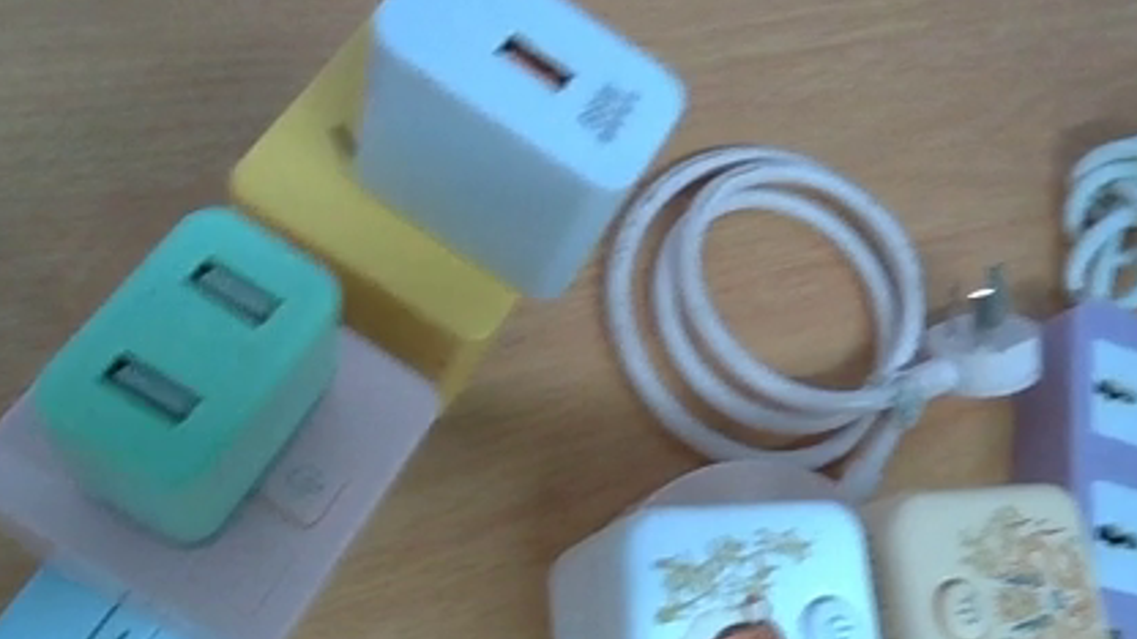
(1) A vertical line sweeps across the photo from left to right. Which does it reach last, the purple power strip at (1105,427) or the yellow block at (419,301)?
Solution: The purple power strip.
(2) Suppose a depth sensor's output is colored so far things are bright and near things are dark. Which of the yellow block at (419,301) or the purple power strip at (1105,427) shows up brighter?
Solution: The purple power strip.
(3) Suppose a pointer is wrongly resting on the yellow block at (419,301) instead of the purple power strip at (1105,427). To fix it, should it slide right or left in the picture?
Solution: Right.
(4) Would moving the white adapter at (515,118) a bit to the right, as the camera sees it, bring it sideways closer to the green adapter at (176,397)?
Solution: No.
(5) Consider two claims. First: the yellow block at (419,301) is farther from the lens than the purple power strip at (1105,427). Second: the purple power strip at (1105,427) is farther from the lens than the yellow block at (419,301). Which one is correct, the first claim or the second claim?
Solution: The second claim.
